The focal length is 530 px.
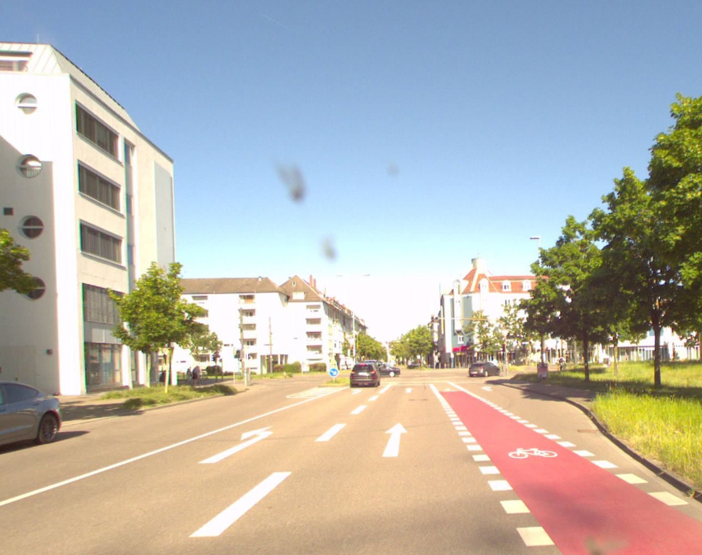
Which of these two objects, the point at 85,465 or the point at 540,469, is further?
the point at 85,465

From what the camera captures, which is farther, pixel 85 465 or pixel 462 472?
pixel 85 465

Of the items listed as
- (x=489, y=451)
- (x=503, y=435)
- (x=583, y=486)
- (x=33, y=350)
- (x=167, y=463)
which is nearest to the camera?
(x=583, y=486)

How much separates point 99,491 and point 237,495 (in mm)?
1979

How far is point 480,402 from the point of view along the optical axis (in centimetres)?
1957

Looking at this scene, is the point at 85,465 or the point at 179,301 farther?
the point at 179,301

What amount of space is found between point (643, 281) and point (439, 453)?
12974 mm

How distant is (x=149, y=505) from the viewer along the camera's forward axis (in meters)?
6.46

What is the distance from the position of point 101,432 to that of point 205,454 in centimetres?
686

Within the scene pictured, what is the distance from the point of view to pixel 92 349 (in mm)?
37054

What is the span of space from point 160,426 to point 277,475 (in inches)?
369

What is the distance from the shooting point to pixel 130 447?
11.7m

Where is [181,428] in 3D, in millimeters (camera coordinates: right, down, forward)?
(-4390, 4088, 15250)

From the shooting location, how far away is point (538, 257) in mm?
28772

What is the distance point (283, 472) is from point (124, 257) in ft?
119

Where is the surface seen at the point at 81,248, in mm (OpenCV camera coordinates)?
(-15521, -1351, 37172)

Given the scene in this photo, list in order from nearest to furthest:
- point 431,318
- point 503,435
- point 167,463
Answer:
1. point 167,463
2. point 503,435
3. point 431,318

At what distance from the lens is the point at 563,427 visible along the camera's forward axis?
447 inches

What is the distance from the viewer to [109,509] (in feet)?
20.6

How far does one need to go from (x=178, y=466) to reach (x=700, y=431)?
8.18 meters

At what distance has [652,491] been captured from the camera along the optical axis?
530 centimetres

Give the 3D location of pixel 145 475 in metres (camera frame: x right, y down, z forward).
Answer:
(-2.93, 2.92, 8.31)

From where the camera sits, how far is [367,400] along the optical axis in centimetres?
2348
